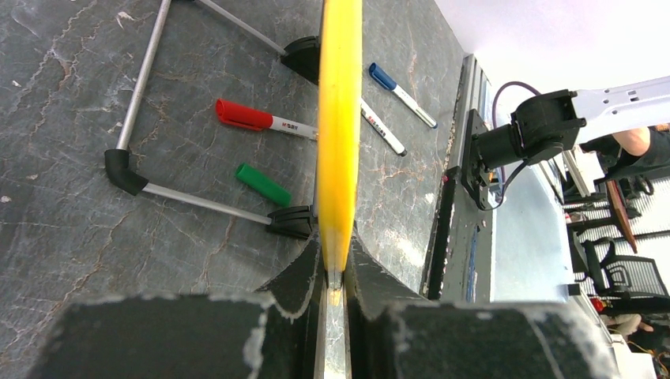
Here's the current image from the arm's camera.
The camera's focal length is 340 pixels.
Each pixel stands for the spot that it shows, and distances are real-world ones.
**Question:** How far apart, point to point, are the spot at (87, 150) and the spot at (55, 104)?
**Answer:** I'd say 25 mm.

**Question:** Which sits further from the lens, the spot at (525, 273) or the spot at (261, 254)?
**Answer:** The spot at (525, 273), I'd say.

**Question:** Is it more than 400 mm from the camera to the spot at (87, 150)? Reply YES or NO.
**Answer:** NO

